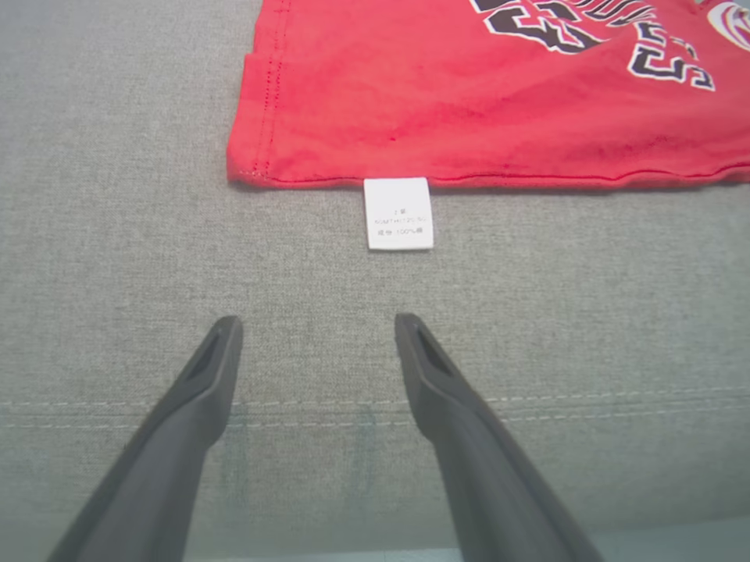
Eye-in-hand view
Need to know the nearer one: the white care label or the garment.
The white care label
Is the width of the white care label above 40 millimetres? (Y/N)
N
